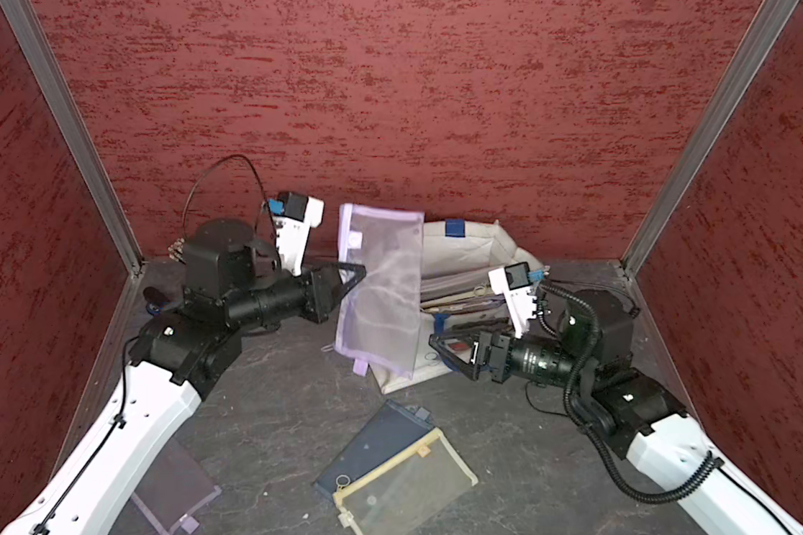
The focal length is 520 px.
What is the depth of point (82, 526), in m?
0.405
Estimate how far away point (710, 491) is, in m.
0.470
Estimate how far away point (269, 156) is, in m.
1.043
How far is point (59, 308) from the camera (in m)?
0.979
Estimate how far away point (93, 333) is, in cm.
109.6
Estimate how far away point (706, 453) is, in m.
0.496
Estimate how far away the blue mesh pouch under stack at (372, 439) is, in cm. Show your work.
Actual size ≈ 22.7 cm
Opposite edges: (319, 471), (425, 407)
Size in pixels = √((425 − 319)² + (471 − 407)²) = 124 px
Depth = focal length × actual size / size in pixels = 520 × 22.7 / 124 = 95.2 cm
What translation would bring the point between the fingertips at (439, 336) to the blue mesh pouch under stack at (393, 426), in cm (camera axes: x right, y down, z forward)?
-4.6, 17.9, 25.3
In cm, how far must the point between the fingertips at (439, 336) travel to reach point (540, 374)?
14.1
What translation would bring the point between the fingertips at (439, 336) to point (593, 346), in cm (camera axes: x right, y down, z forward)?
13.8, 0.2, -15.9
